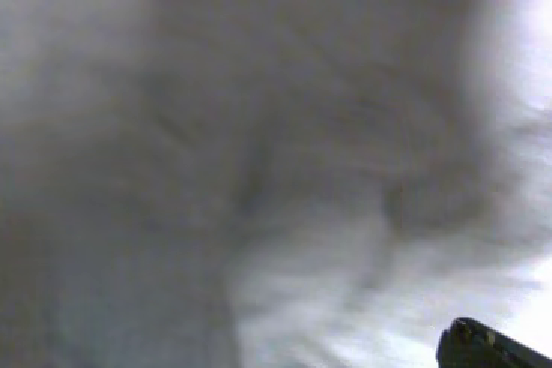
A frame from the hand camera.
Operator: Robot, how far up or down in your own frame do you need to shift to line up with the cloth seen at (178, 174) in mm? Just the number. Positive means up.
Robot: 15
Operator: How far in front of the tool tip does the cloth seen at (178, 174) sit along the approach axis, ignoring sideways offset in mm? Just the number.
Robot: 45
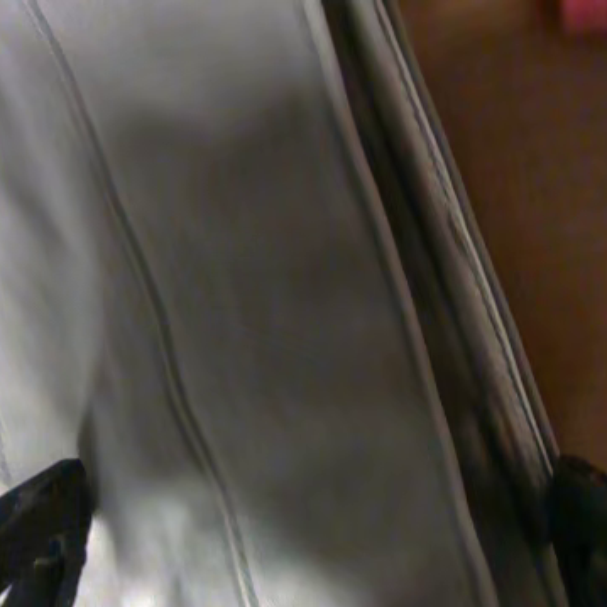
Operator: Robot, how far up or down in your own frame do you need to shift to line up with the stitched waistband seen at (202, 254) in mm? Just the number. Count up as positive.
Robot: 39
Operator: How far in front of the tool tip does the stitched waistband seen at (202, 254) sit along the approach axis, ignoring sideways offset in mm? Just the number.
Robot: 18
